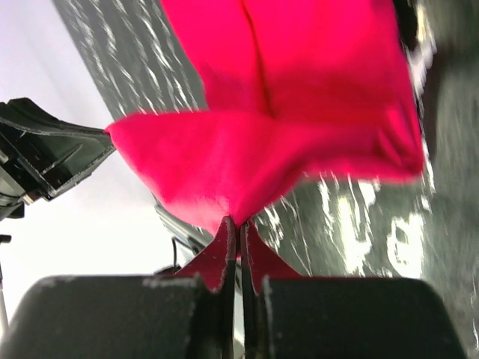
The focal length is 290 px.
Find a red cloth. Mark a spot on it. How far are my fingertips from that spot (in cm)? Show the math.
Where the fingertips would meet: pixel (238, 220), depth ≈ 14.9 cm
Red cloth: pixel (308, 89), depth ≈ 22.5 cm
Forward = object depth − fingertip depth = 22.5 − 14.9 = 7.6 cm
Right of the fingertips ≈ 5.3 cm
Down from the fingertips ≈ -9.1 cm
Straight-line distance = √(forward² + right² + down²) = √(7.6² + 5.3² + (-9.1)²) = 13.0 cm
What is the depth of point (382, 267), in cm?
28.6
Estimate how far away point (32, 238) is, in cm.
74.3
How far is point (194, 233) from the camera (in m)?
0.75
